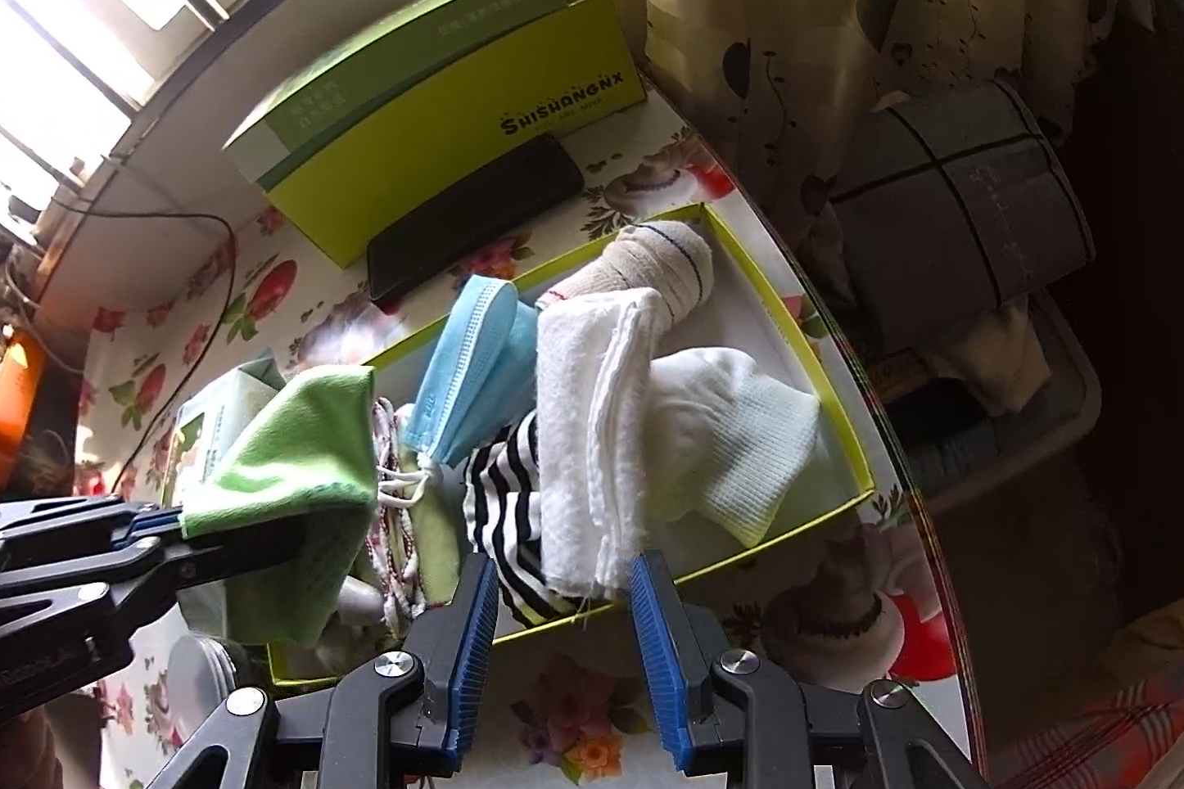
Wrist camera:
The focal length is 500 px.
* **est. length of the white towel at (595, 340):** 10.3 cm
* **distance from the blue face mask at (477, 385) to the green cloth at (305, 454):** 8.7 cm
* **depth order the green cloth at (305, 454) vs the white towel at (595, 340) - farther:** The white towel
